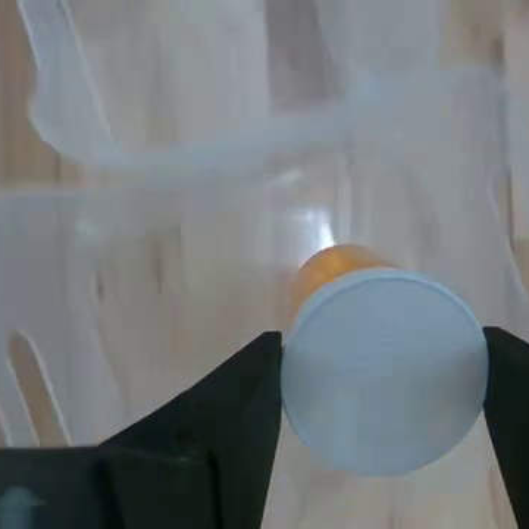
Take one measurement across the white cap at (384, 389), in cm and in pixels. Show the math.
Actual span: about 4.4 cm
Opposite edges: (384, 269), (384, 475)
Apparent span = 475 - 269 = 206 px
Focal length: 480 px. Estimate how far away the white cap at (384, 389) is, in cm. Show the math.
Distance from the camera = focal length * actual span / apparent span = 480 * 4.4 / 206 = 10.3 cm
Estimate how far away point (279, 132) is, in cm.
23.7
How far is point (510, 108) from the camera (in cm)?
26.3
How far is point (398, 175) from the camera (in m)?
0.249
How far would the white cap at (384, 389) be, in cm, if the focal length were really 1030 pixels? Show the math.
Distance from the camera = focal length * actual span / apparent span = 1030 * 4.4 / 206 = 22.0 cm
